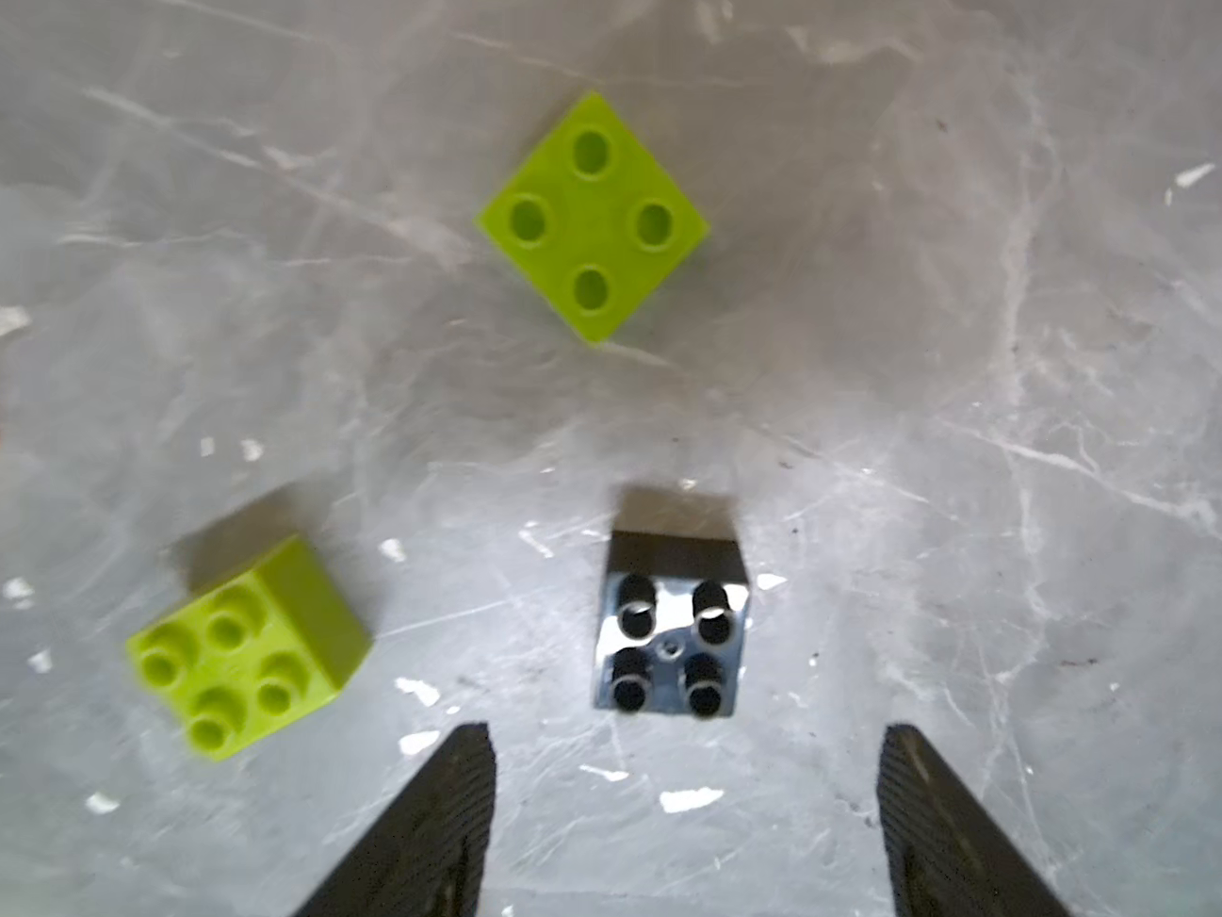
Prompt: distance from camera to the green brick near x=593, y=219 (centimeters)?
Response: 12.1 cm.

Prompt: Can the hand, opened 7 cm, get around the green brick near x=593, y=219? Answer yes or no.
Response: Yes.

